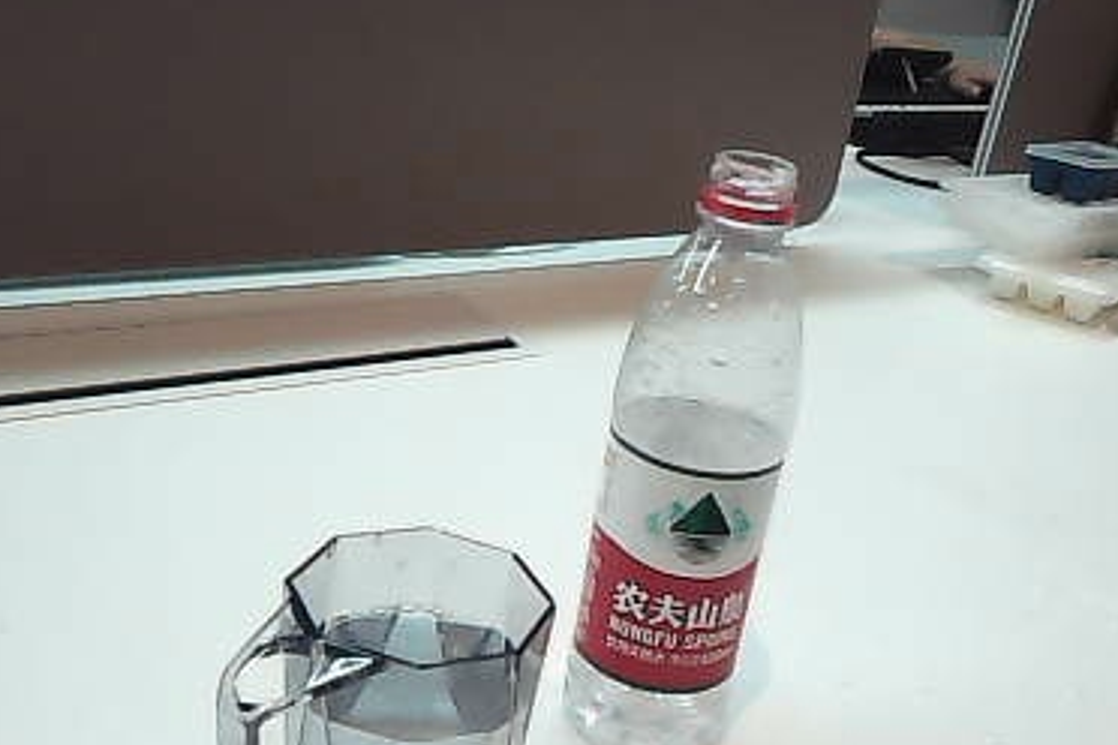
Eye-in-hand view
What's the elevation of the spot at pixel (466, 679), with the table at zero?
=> About 9.6cm.
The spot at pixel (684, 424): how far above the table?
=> About 14.4cm.
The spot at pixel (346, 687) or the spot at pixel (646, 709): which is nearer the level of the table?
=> The spot at pixel (646, 709).
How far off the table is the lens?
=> About 32.4cm.
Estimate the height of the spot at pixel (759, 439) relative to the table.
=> About 14.2cm.
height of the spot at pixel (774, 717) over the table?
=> About 0.0cm.
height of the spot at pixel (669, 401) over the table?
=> About 15.0cm.
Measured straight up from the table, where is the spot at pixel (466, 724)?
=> About 7.9cm.
